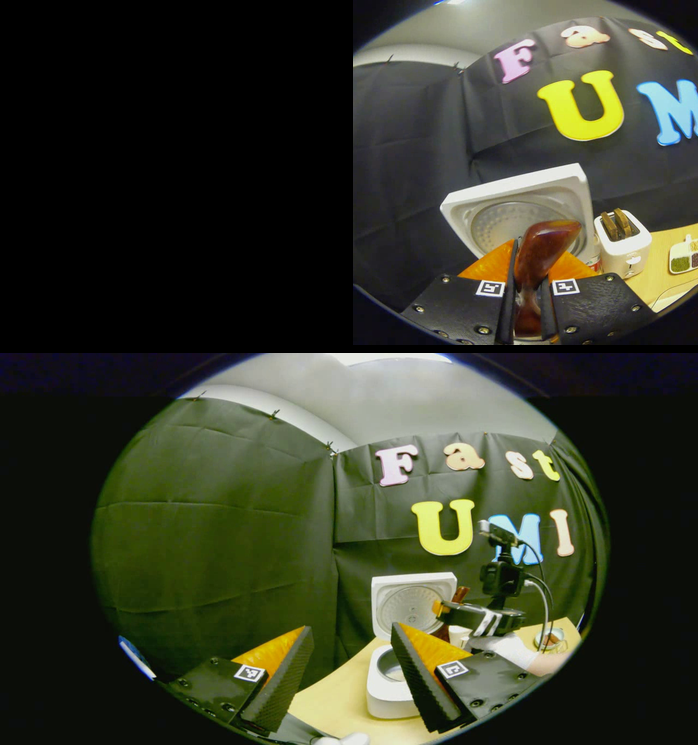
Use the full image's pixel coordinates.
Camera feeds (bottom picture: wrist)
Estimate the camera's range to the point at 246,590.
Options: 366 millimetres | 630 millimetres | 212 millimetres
630 millimetres
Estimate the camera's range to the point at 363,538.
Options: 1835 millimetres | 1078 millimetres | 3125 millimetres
1078 millimetres
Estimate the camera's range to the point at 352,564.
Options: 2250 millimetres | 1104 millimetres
1104 millimetres
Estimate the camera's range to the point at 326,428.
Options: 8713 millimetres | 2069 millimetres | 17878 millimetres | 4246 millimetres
2069 millimetres
